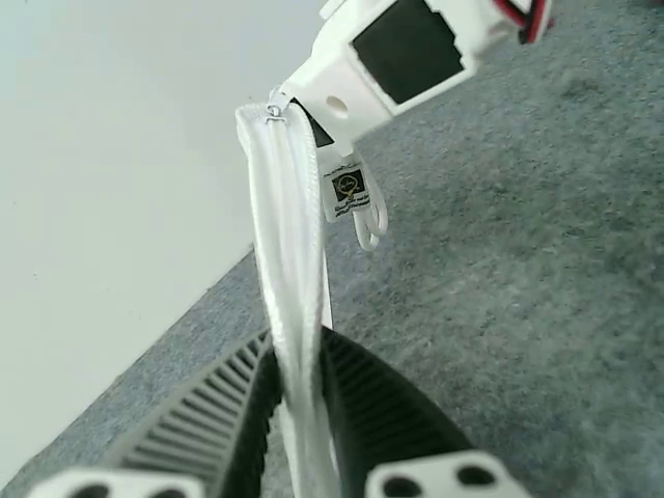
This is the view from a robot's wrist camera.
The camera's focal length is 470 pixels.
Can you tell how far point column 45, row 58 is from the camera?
Point column 45, row 58 sits 39.3 cm from the camera.
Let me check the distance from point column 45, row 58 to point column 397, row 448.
The actual distance between point column 45, row 58 and point column 397, row 448 is close to 44.3 cm.
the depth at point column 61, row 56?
In this image, the depth of point column 61, row 56 is roughly 40.0 cm.
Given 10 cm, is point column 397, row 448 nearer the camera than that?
yes
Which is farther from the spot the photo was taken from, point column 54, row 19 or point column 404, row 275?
Comparing point column 404, row 275 and point column 54, row 19, the more distant object is point column 54, row 19.
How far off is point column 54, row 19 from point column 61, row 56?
The distance of point column 61, row 56 from point column 54, row 19 is about 2.9 cm.
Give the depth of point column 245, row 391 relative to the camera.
Point column 245, row 391 has a depth from the camera of 10.0 cm.
